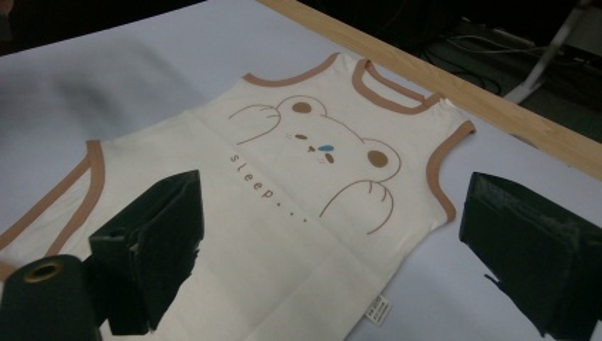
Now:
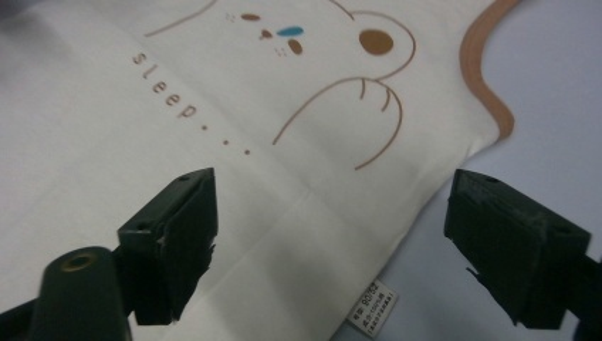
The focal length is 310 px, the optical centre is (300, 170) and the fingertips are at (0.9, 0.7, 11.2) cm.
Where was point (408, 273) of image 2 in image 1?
[397, 292]
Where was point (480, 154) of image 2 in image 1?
[437, 230]
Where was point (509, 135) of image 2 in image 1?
[453, 220]
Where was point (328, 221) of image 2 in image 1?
[353, 263]
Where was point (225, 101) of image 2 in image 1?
[289, 189]
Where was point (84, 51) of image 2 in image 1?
[200, 151]
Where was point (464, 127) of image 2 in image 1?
[428, 213]
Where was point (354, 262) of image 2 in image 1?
[367, 284]
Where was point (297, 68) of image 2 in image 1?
[331, 172]
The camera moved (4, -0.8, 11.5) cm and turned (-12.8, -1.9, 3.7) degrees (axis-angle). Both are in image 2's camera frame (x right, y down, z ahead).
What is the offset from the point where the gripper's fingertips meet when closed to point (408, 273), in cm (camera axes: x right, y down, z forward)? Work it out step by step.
In image 1: (397, 292)
Lens distortion: small
Without the rotation = (397, 292) rotated by (12.8, 1.9, -3.7) degrees = (408, 212)
Shift in y = 212 − 273 = -61 px
Pixels from centre = 212 − 170 = 42 px
Depth = (focal length × move down − pixels from centre × move ahead) ÷ shift = (310 × (-0.8) − 42 × 11.5) ÷ (-61) = (-248 − 483) ÷ (-61) = -731 ÷ (-61) = 12.0 cm
Right of the camera = (x − centre x) × depth ÷ focal length = (408 − 300) × 12.0 ÷ 310 = 4.2 cm
Down from the camera = (y − centre y) × depth ÷ focal length = (273 − 170) × 12.0 ÷ 310 = 4.0 cm
From the fingertips = (right, down, depth) − fingertips = (4.2, 4.0, 12.0) − (0.9, 0.7, 11.2) = (3.3, 3.3, 0.8) cm
Would the fingertips close on that exact spot? no
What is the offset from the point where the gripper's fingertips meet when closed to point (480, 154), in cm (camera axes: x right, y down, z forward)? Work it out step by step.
In image 1: (437, 230)
Lens distortion: small
Without the rotation = (437, 230) rotated by (12.8, 1.9, -3.7) degrees = (449, 151)
Shift in x = 449 − 480 = -31 px
Pixels from centre = 449 − 300 = 149 px
Depth = (focal length × move right − pixels from centre × move ahead) ÷ shift = (310 × 4 − 149 × 11.5) ÷ (-31) = (1240 − 1713.5) ÷ (-31) = -473.5 ÷ (-31) = 15.3 cm
Right of the camera = (x − centre x) × depth ÷ focal length = (480 − 300) × 15.3 ÷ 310 = 8.9 cm
Down from the camera = (y − centre y) × depth ÷ focal length = (154 − 170) × 15.3 ÷ 310 = -0.8 cm
From the fingertips = (right, down, depth) − fingertips = (8.9, -0.8, 15.3) − (0.9, 0.7, 11.2) = (8.0, -1.5, 4.1) cm
Would the fingertips close on that exact spot? no
